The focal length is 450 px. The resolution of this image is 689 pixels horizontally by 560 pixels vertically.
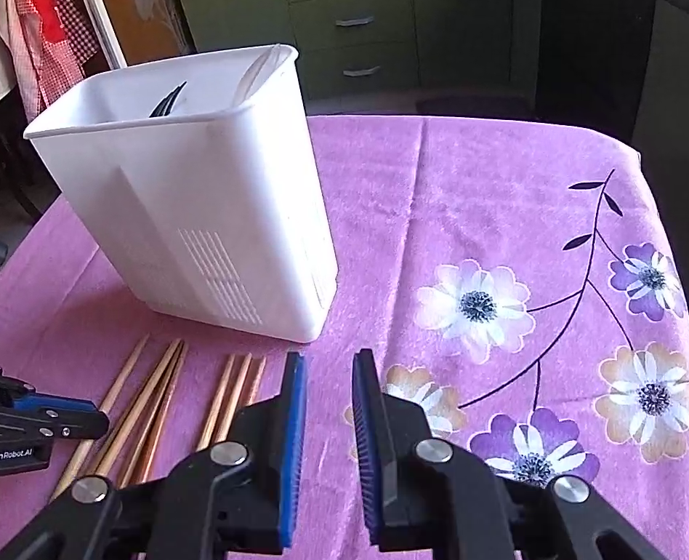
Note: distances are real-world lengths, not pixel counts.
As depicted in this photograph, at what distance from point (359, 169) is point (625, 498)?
314mm

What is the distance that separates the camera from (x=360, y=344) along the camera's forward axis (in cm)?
26.1

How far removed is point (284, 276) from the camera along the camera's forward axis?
214 millimetres

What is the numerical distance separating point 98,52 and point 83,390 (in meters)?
1.14

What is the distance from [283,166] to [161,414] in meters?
0.17

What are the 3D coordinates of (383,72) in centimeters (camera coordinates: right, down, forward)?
(16.7, -84.7, 169.5)

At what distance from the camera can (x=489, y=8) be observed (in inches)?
56.91

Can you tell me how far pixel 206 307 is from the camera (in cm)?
26.3

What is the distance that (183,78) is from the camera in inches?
7.86

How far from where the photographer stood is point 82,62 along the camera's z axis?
998mm

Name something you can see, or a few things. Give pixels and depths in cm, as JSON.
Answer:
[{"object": "single light chopstick", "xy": [124, 373], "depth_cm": 26.9}, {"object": "purple floral tablecloth", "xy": [509, 231], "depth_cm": 30.2}, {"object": "tall white slotted utensil holder", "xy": [197, 209], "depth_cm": 18.8}, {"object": "dark utensil", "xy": [168, 104], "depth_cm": 20.5}]

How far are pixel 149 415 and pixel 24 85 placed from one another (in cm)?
119.0

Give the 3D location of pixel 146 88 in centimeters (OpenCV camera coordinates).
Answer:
(-10.7, -10.4, 21.0)

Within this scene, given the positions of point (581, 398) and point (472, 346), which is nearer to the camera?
point (581, 398)

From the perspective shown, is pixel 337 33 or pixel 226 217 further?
pixel 337 33

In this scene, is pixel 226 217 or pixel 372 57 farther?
pixel 372 57

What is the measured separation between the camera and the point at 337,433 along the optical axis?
0.23 metres

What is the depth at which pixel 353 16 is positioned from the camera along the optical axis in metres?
1.50
